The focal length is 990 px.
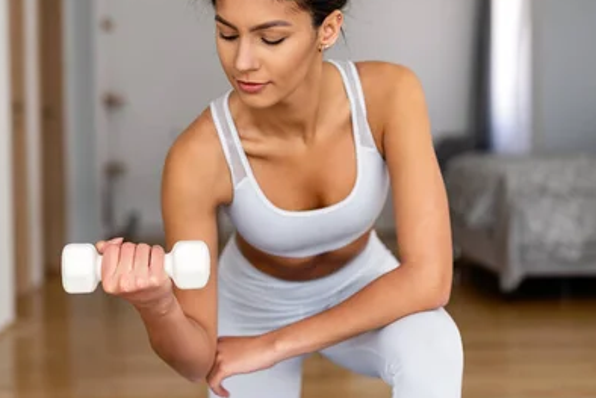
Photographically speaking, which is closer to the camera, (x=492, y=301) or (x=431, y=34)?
(x=492, y=301)

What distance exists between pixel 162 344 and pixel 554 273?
345 cm

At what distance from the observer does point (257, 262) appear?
1.78m

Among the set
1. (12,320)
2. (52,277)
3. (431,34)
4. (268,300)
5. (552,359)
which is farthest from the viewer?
(431,34)

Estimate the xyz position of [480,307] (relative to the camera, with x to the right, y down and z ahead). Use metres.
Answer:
(0.83, 0.50, 4.50)

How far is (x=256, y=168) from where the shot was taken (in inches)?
61.9

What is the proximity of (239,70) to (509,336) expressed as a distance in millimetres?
2740

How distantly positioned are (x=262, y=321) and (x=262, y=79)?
0.59 m

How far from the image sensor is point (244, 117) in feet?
5.19

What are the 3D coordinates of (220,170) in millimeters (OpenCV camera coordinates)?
(-121, -45, 1527)

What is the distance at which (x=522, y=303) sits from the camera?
182 inches

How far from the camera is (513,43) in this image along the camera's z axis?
7.36 m

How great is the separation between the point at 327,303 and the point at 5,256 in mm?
2608

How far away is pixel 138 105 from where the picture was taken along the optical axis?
8.46 metres

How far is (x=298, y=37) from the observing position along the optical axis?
135cm

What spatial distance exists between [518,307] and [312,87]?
10.5 feet

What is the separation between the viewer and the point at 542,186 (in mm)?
4495

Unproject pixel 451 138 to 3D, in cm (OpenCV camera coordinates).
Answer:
(116, -46, 743)

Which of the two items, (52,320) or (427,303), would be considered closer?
(427,303)

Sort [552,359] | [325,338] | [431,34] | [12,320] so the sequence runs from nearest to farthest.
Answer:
[325,338] → [552,359] → [12,320] → [431,34]

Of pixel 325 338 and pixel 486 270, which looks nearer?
pixel 325 338

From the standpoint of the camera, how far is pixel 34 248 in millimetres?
5235

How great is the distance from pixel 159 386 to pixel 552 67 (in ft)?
14.2
